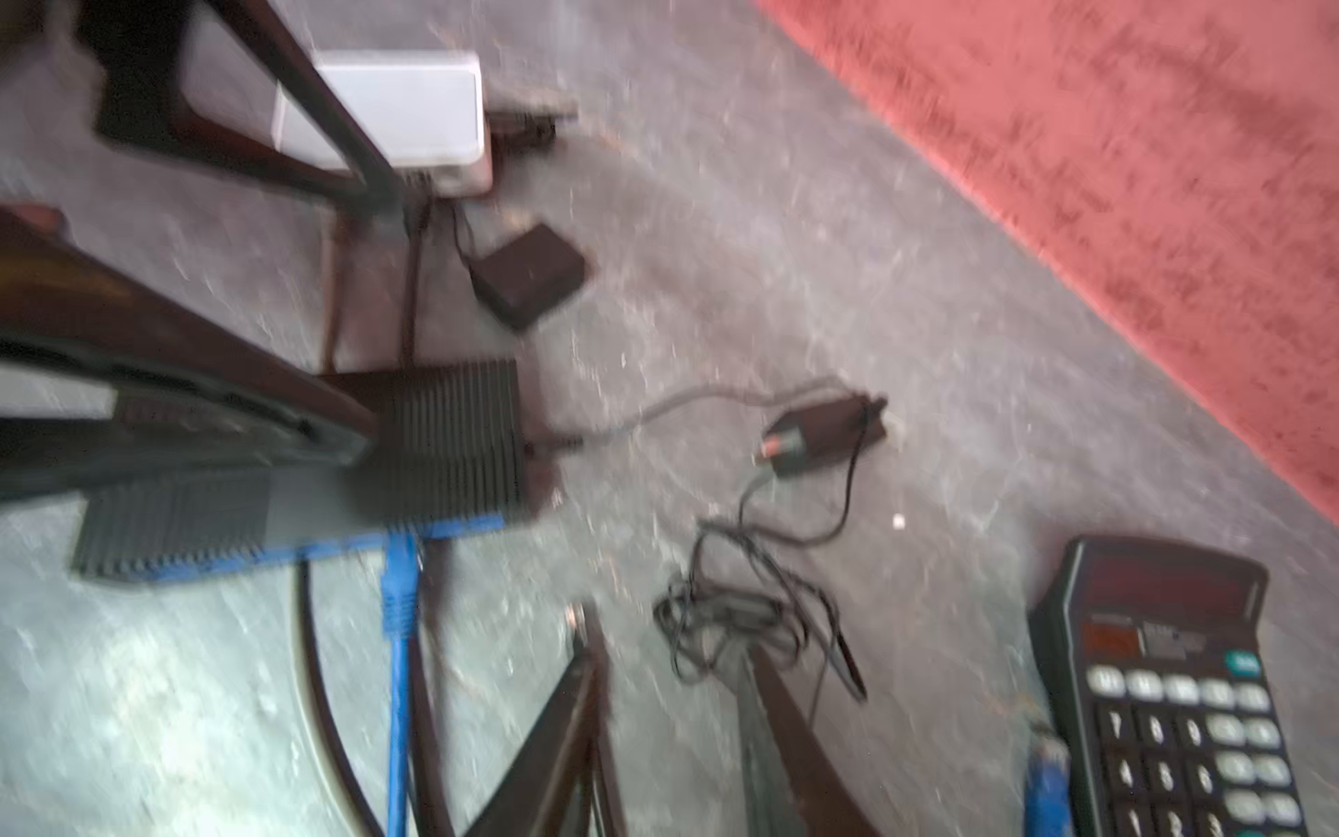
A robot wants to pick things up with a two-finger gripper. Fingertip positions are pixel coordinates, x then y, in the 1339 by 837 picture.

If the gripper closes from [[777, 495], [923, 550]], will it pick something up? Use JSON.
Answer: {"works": false, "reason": "slips"}

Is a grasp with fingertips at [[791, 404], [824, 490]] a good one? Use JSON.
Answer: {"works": true}

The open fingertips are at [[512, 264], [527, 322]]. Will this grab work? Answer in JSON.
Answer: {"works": false, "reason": "too_narrow"}

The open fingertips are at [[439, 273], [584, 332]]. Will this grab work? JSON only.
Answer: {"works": true}

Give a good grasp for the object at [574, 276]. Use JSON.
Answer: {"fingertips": [[484, 243], [592, 321]]}

